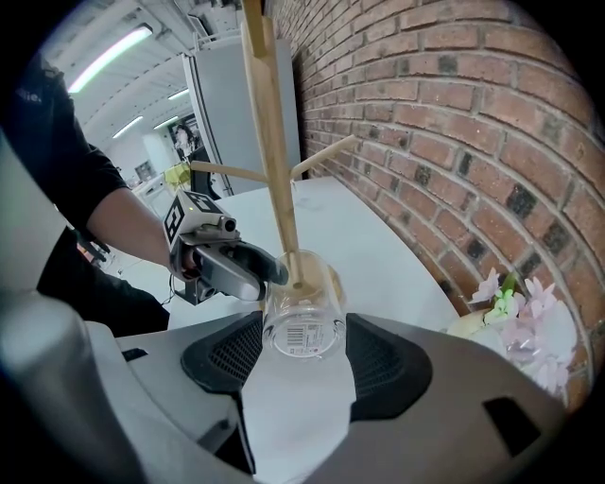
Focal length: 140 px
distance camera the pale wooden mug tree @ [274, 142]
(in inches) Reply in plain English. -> It's roughly 3.7 in from the lens.
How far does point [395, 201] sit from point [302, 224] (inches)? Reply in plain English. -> ~10.7 in
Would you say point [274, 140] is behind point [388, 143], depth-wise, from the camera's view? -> No
